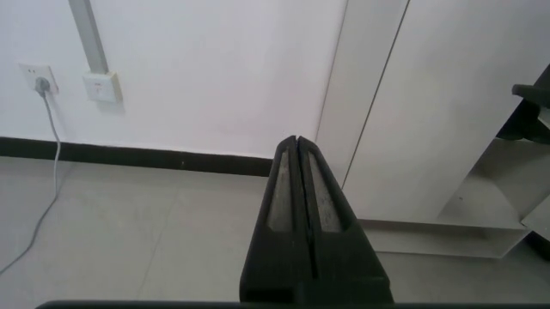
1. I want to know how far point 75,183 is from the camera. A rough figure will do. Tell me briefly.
Approximately 837 mm.
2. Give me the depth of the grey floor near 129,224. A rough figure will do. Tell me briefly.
Approximately 765 mm.
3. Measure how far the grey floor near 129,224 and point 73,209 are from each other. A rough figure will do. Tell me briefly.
Estimated: 170 mm.
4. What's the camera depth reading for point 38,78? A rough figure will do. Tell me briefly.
Maybe 735 mm.
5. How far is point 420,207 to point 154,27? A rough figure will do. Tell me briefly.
Best guess: 794 mm.
